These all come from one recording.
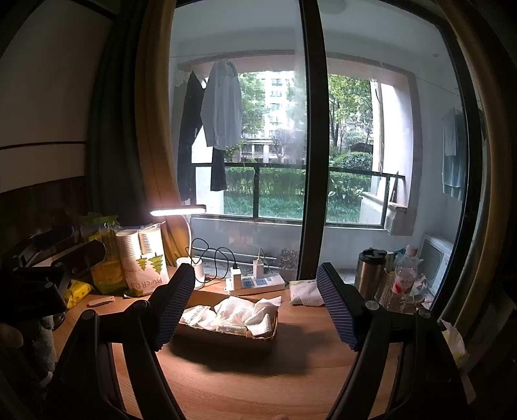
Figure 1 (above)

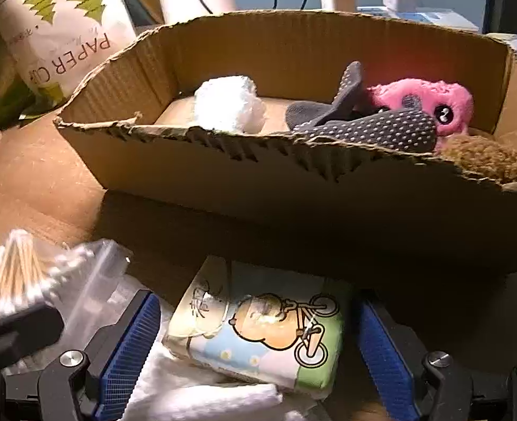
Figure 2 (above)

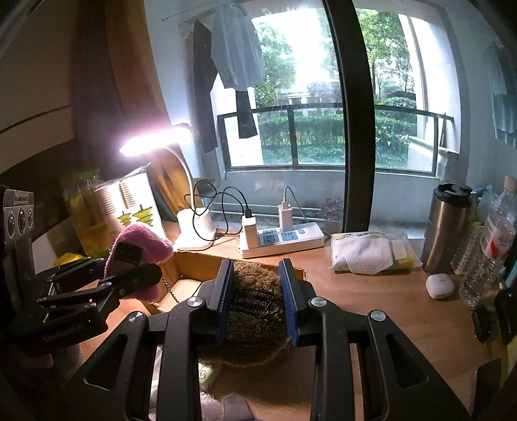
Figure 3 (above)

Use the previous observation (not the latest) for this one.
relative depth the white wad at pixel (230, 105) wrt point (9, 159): -95 millimeters
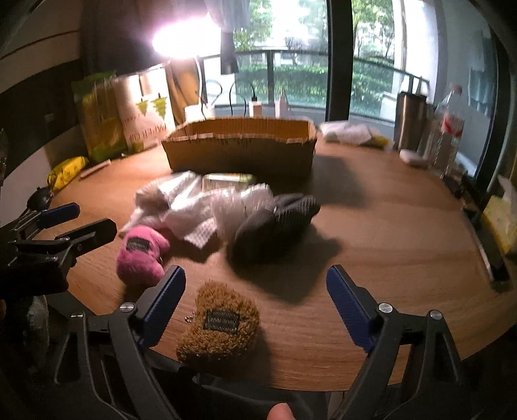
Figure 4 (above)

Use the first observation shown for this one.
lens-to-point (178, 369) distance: 300 millimeters
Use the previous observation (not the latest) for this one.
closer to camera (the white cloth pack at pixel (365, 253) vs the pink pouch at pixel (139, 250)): the pink pouch
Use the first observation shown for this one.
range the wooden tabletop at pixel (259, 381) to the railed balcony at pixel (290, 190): 622 millimeters
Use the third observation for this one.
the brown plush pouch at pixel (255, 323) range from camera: 89 millimeters
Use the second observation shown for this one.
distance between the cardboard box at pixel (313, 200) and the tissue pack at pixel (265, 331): 54 millimeters
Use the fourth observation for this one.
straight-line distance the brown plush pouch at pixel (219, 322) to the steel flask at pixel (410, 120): 551 millimeters
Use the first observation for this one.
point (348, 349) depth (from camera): 349 millimeters
